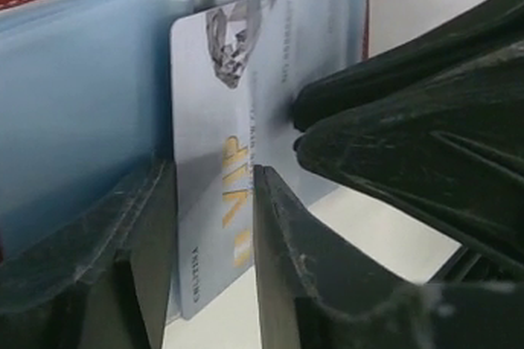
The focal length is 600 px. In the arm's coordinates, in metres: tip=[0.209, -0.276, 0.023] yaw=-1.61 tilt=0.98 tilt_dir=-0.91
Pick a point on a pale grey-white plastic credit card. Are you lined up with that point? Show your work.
Pale grey-white plastic credit card: at (230, 101)
Where the gripper would land if it went straight down: (192, 164)
Error right in the image ≈ 0.013 m
Error up in the image ≈ 0.014 m
Image right, in the arm's axes = (cos(yaw), sin(yaw)) = (cos(-1.61), sin(-1.61)) = (-0.039, -0.999)
Image up, in the arm's axes = (-sin(yaw), cos(yaw)) = (0.999, -0.039)
Move = error right * image right + error up * image up = 0.013 * (-0.039, -0.999) + 0.014 * (0.999, -0.039) = (0.013, -0.014) m
Target = tip + move = (0.209, -0.276) + (0.013, -0.014) = (0.222, -0.290) m
Length of the move = sqrt(0.013^2 + (-0.014)^2) = 0.019 m
Lined up (within 0.02 m)? 0.019 < 0.02, so yes
